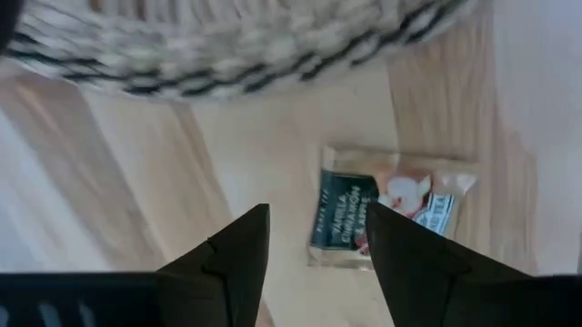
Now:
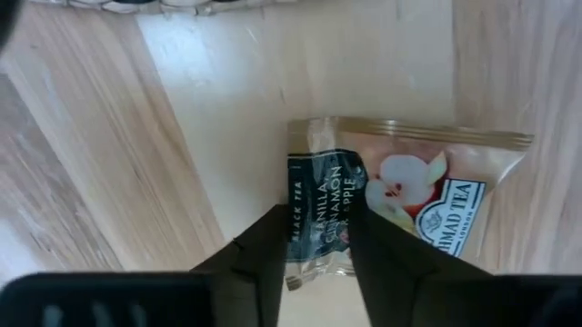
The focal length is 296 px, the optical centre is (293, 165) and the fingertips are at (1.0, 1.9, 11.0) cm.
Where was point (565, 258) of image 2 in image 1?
[501, 251]
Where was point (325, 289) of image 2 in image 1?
[336, 273]
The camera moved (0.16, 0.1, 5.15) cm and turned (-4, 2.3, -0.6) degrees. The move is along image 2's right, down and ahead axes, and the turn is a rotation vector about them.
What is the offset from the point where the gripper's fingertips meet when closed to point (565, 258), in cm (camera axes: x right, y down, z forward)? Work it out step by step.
Match in image 1: (501, 251)
Lens distortion: small
Corrected for the turn = (501, 251) rotated by (4, -2.3, 0.6) degrees = (480, 229)
Disparity in x = 480 - 565 = -85 px
Pixels from centre = 480 - 293 = 187 px
Depth = (focal length * move right - pixels from centre * move ahead) / disparity = (296 * 0.16 - 187 * 5.15) / (-85) = (47.36 - 963.05) / (-85) = -915.69 / (-85) = 10.8 cm
Right of the camera ~ 10.1 cm
Down from the camera ~ 3.4 cm
Offset = (right, down, depth) - fingertips = (10.1, 3.4, 10.8) - (1.0, 1.9, 11.0) = (9.1, 1.5, -0.2) cm
Between the fingers? no
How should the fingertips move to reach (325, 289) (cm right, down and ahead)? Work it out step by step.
Match in image 1: (336, 273)
Lens distortion: small
Corrected for the turn = (336, 273) rotated by (4, -2.3, 0.6) degrees = (322, 250)
Disparity in y = 250 - 289 = -39 px
Pixels from centre = 250 - 165 = 85 px
Depth = (focal length * move down - pixels from centre * move ahead) / disparity = (296 * 0.1 - 85 * 5.15) / (-39) = (29.6 - 437.75) / (-39) = -408.15 / (-39) = 10.5 cm
Right of the camera = (x - centre x) * depth / focal length = (325 - 293) * 10.5 / 296 = 1.1 cm
Down from the camera = (y - centre y) * depth / focal length = (289 - 165) * 10.5 / 296 = 4.4 cm
Offset = (right, down, depth) - fingertips = (1.1, 4.4, 10.5) - (1.0, 1.9, 11.0) = (0.1, 2.5, -0.5) cm
Between the fingers? no
